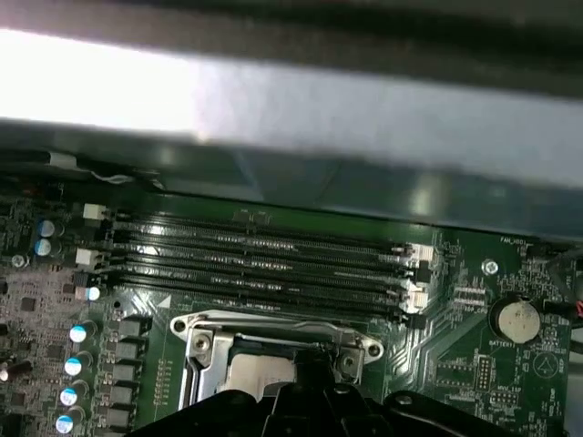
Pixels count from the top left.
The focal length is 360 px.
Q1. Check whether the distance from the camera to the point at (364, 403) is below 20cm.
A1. Yes

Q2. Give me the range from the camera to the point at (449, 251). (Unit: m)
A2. Around 0.178m.

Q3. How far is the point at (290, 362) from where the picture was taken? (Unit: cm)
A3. 16.6cm from the camera.

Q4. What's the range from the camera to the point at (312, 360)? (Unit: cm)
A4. 14.1cm or so.

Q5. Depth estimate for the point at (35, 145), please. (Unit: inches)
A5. Its depth is about 4.7in.

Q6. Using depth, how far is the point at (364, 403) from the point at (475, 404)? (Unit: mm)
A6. Estimated: 104mm.

